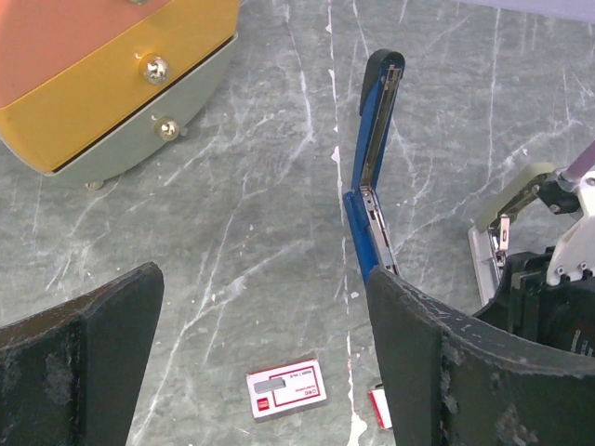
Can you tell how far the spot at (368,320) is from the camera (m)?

0.416 meters

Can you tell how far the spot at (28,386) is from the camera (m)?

0.068 meters

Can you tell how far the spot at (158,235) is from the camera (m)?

0.400 meters

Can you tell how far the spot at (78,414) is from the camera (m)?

0.085 meters

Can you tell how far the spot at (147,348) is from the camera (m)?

0.129 meters

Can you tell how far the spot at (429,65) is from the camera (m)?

0.558 meters

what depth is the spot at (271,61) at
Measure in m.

0.505 meters

